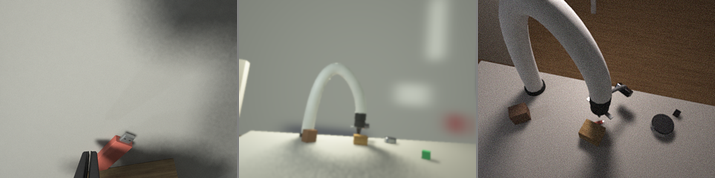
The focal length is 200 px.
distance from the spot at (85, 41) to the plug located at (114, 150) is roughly 3 in
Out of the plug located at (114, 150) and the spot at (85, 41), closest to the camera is the spot at (85, 41).
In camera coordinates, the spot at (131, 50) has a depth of 4 in.
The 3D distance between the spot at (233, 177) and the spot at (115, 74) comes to 6 in.
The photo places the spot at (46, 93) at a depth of 4 in.
